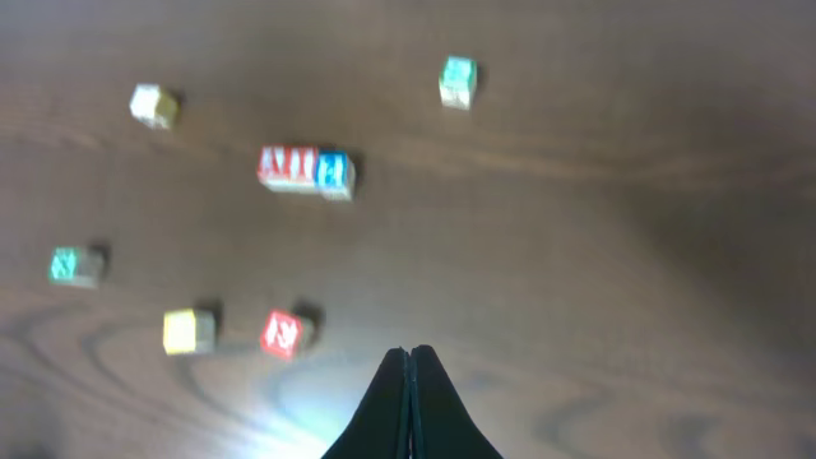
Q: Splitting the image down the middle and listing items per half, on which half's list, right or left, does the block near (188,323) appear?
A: Left
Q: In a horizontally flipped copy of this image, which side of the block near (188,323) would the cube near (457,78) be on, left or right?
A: Left
